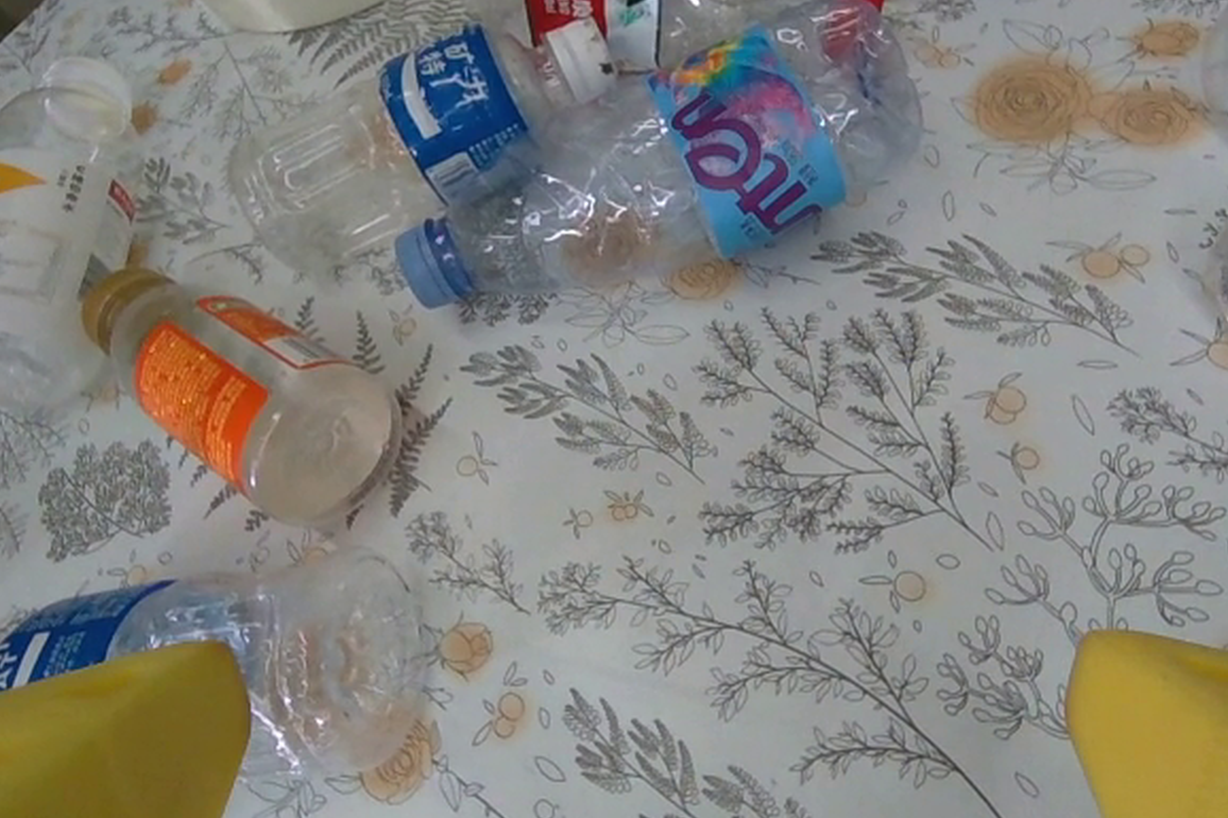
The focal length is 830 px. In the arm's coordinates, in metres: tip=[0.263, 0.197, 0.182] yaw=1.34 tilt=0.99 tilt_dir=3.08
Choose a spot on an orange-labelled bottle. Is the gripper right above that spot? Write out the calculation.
Orange-labelled bottle: at (249, 404)
Going straight down, the gripper lands at: (807, 776)
Gap right in the image ≈ -0.158 m
Gap up in the image ≈ 0.109 m
Image right, in the arm's axes = (cos(yaw), sin(yaw)) = (cos(1.34), sin(1.34)) = (0.229, 0.973)
Image up, in the arm's axes = (-sin(yaw), cos(yaw)) = (-0.973, 0.229)
Move = gap right * image right + gap up * image up = -0.158 * (0.229, 0.973) + 0.109 * (-0.973, 0.229) = (-0.142, -0.129) m
Goal = tip + move = (0.263, 0.197) + (-0.142, -0.129) = (0.121, 0.068) m
Length of the move = sqrt((-0.142)^2 + (-0.129)^2) = 0.192 m
Lined up (within 0.02 m)? 0.192 >= 0.02, so no
